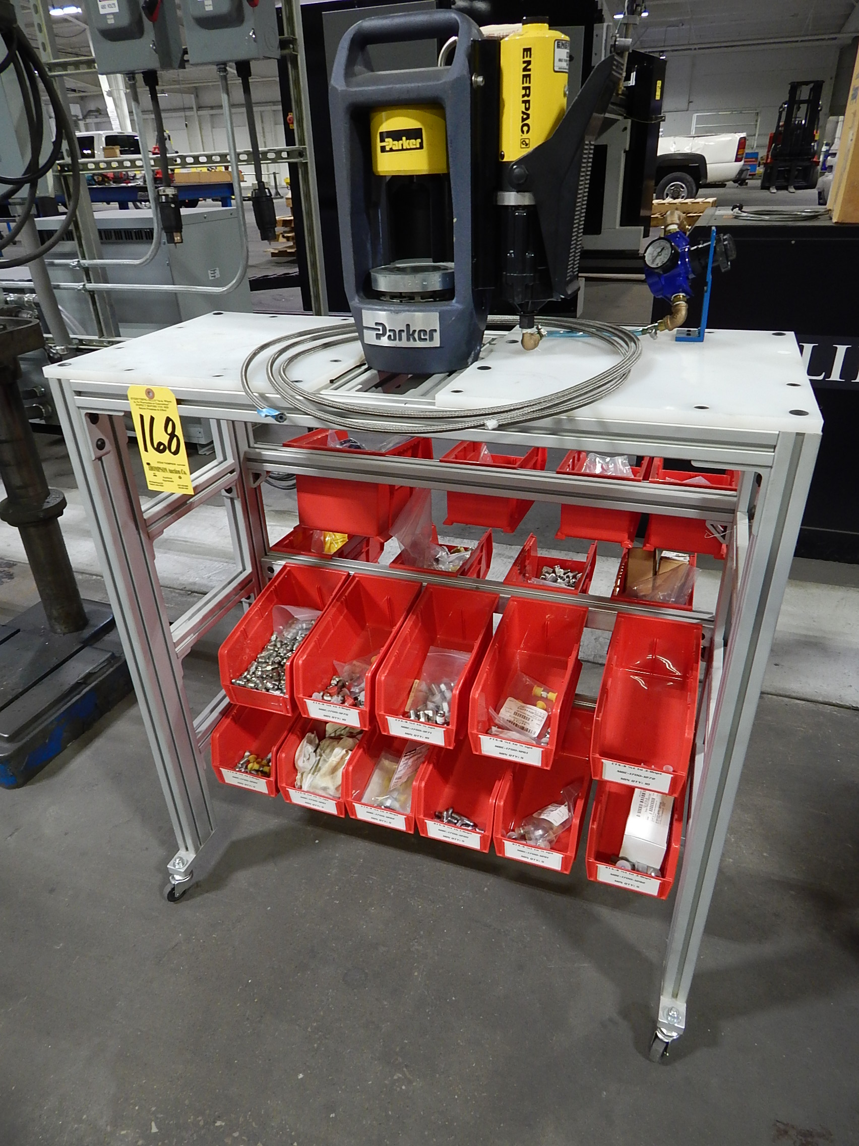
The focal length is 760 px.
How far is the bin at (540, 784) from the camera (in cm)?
141.1
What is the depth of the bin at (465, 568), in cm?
164.2
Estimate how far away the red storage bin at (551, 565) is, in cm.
157.2
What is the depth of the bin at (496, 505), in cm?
150.3
